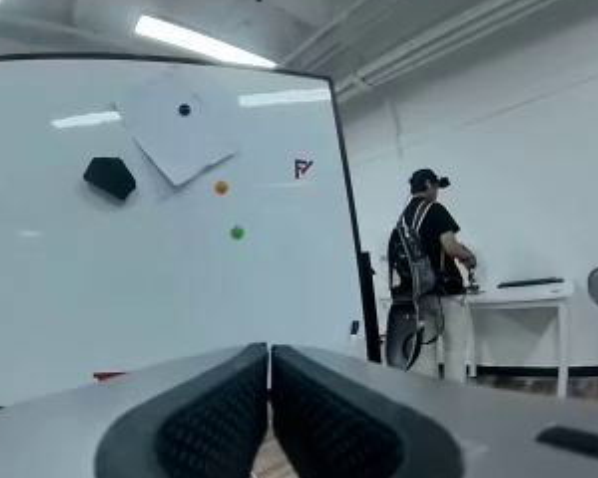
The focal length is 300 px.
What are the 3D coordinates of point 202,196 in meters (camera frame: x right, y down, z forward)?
(-0.239, -0.104, 0.713)

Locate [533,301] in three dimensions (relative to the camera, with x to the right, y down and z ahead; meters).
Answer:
(1.767, 0.514, 2.014)

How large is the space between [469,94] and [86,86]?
3113mm

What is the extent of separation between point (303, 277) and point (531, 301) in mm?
2169

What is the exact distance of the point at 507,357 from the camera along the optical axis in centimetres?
239.5

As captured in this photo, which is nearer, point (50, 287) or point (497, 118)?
point (50, 287)

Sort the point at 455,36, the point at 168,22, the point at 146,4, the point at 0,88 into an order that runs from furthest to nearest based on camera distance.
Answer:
the point at 146,4 → the point at 455,36 → the point at 168,22 → the point at 0,88

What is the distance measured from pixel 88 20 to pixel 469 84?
402.5 cm

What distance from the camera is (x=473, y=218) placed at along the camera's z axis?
2.597 meters

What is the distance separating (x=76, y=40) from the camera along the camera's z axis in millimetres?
2339

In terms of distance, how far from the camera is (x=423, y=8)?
2.416 metres

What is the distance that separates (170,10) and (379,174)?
2.911 metres

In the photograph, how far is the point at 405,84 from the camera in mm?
3001

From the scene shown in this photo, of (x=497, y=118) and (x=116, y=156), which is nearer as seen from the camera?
(x=116, y=156)

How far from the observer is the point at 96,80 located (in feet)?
2.039

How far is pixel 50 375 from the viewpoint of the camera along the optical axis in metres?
0.526

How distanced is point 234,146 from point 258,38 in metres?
3.146

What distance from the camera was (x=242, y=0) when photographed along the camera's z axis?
249.9 centimetres

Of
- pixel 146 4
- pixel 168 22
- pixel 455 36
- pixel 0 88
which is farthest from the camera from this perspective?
pixel 146 4

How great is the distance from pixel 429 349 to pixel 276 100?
6.517 ft

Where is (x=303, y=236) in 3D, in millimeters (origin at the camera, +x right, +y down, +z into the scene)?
(14, -8, 814)

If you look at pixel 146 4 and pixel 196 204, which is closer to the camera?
pixel 196 204

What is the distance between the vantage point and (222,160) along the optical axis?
0.744 meters
